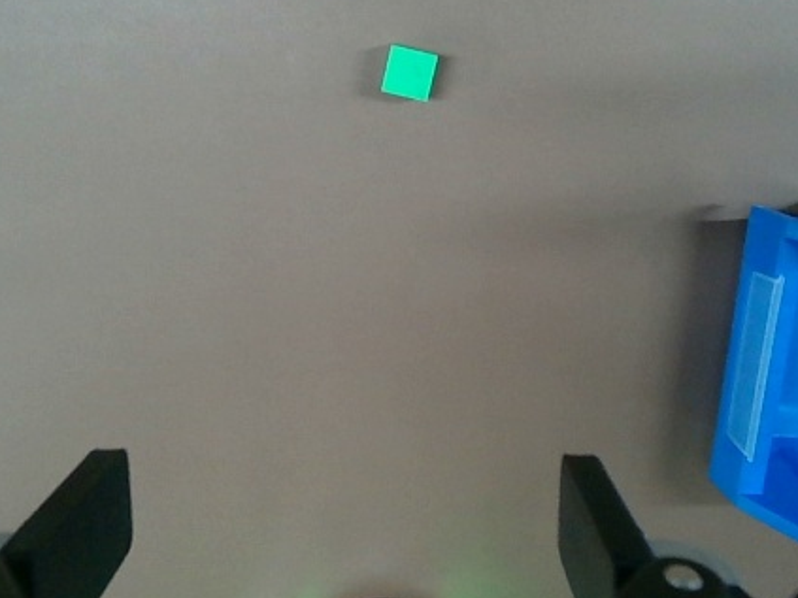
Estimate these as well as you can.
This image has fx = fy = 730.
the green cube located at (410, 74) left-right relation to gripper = Right
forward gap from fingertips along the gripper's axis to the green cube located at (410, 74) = 398 mm
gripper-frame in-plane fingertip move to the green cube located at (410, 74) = Right: 23 mm, then up: 141 mm
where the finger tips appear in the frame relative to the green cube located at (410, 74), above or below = Below
